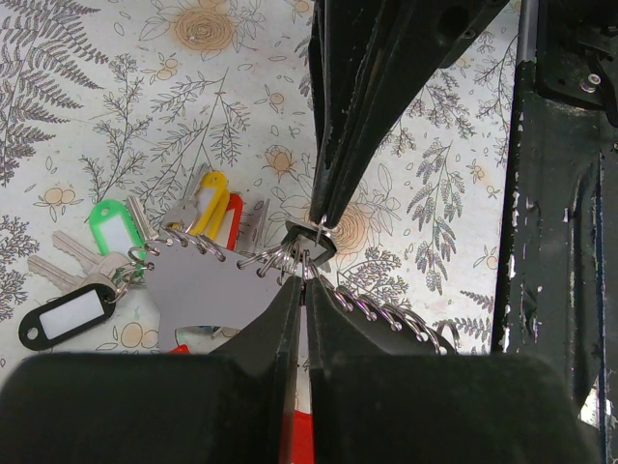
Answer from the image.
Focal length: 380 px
Input: Could you estimate how far the black-tagged key at (71, 314) is from the camera? Measure in inches.
Output: about 7.6 inches
Input: open gripper how much for the black-tagged key at (71, 314)? Measure in inches.
Output: about 0.9 inches
